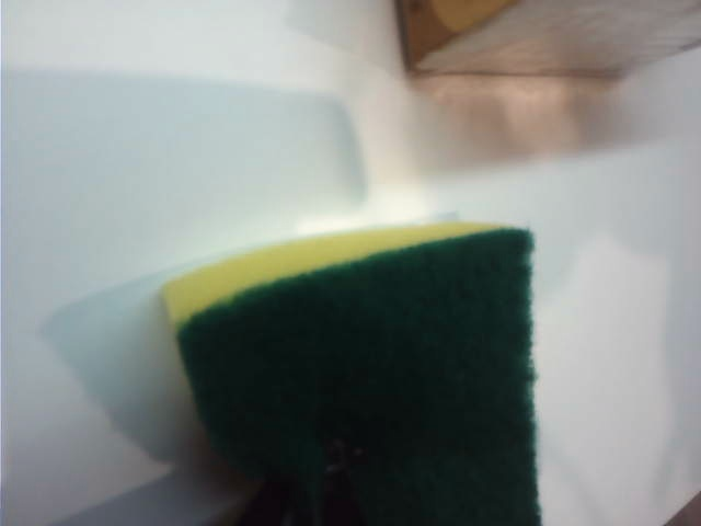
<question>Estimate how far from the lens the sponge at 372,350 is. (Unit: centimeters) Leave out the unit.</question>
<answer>8.3</answer>
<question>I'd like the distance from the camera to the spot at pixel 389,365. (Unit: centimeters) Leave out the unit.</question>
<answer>8.5</answer>
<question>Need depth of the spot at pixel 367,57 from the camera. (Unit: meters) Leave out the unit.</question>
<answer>0.118</answer>
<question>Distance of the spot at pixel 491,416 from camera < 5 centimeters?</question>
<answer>No.</answer>
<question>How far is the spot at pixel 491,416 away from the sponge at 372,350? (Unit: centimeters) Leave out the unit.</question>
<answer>3.0</answer>
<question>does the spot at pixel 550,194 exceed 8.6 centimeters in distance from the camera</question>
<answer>Yes.</answer>
